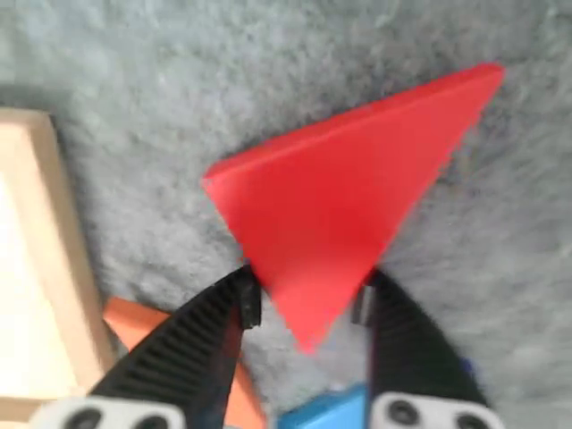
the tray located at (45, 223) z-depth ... 4 inches
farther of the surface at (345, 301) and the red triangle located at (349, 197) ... the surface at (345, 301)
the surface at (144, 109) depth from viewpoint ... 4 inches
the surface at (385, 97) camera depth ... 4 inches
